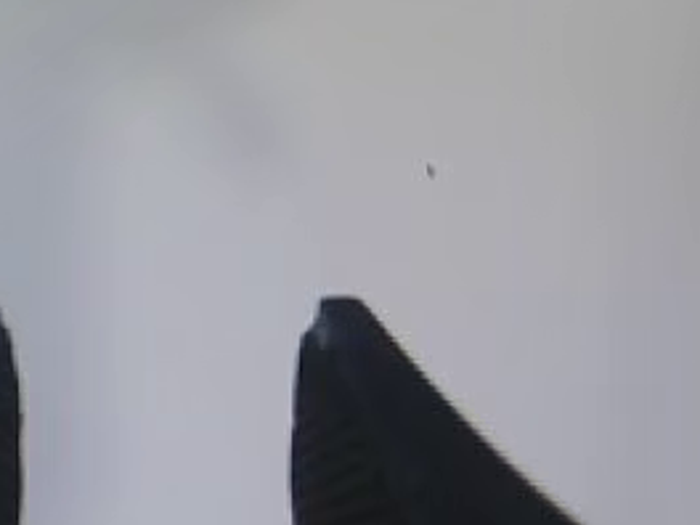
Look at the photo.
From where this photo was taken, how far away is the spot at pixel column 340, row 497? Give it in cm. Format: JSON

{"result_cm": 10.1}

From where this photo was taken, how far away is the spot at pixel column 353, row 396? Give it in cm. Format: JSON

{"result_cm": 10.0}

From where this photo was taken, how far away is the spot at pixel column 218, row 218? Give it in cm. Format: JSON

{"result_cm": 46.2}

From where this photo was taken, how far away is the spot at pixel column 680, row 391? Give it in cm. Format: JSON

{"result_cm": 48.0}

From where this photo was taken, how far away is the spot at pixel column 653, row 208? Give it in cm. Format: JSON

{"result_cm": 48.6}

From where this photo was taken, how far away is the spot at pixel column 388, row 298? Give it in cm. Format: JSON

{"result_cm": 46.8}

